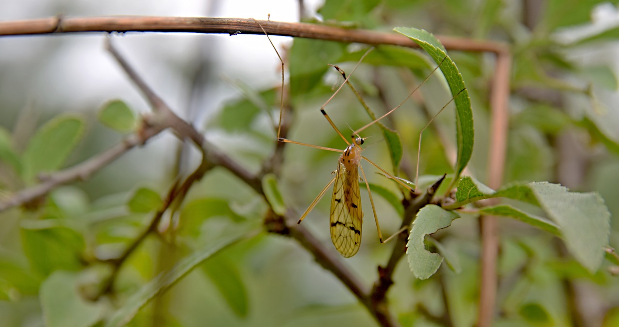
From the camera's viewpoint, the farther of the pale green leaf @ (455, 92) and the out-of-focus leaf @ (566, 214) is the pale green leaf.
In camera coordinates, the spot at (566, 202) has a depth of twelve centimetres.
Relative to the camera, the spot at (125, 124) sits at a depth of nineteen centimetres.
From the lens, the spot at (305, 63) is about seventeen centimetres away.
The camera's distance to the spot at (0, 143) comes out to twenty centimetres.
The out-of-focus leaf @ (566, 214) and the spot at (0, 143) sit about sixteen centimetres from each other.
